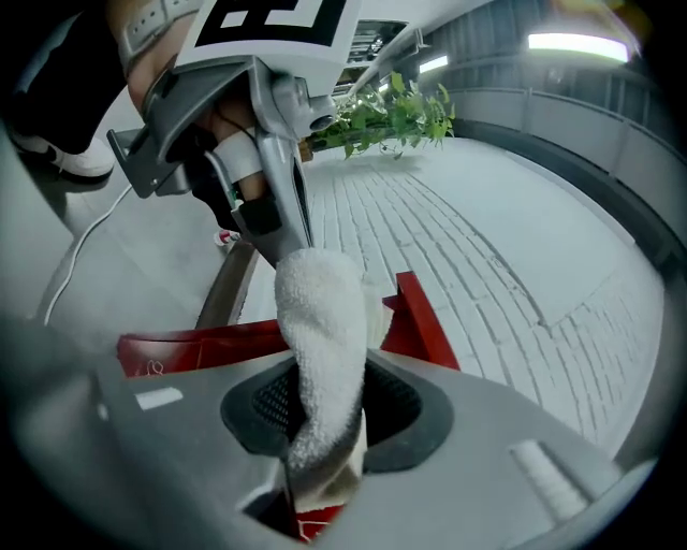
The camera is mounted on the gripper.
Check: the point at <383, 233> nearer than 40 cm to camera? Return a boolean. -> False
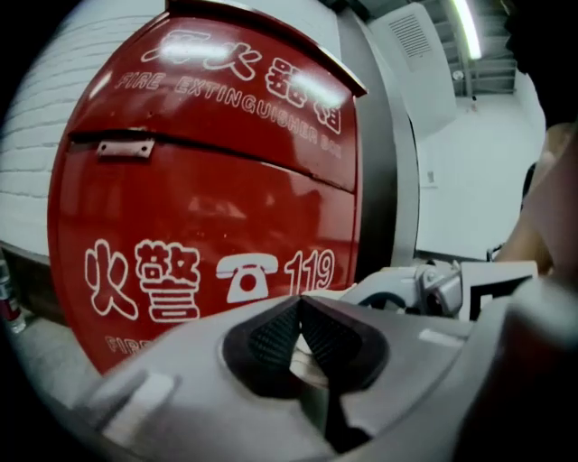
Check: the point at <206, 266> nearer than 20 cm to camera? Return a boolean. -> True
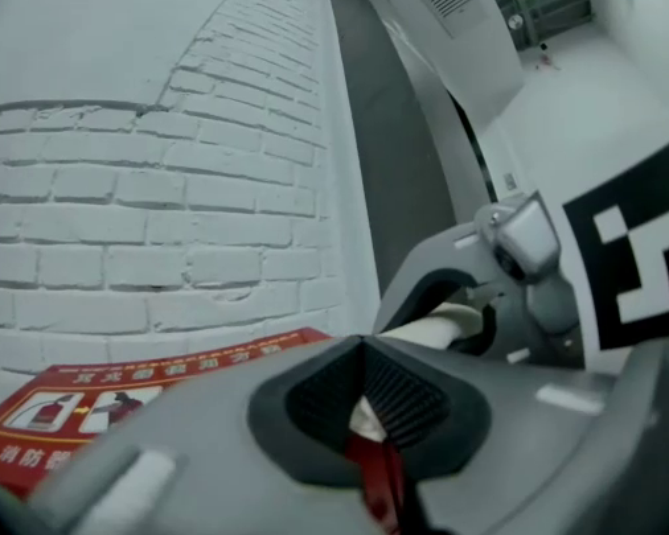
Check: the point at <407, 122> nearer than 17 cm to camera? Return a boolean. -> False
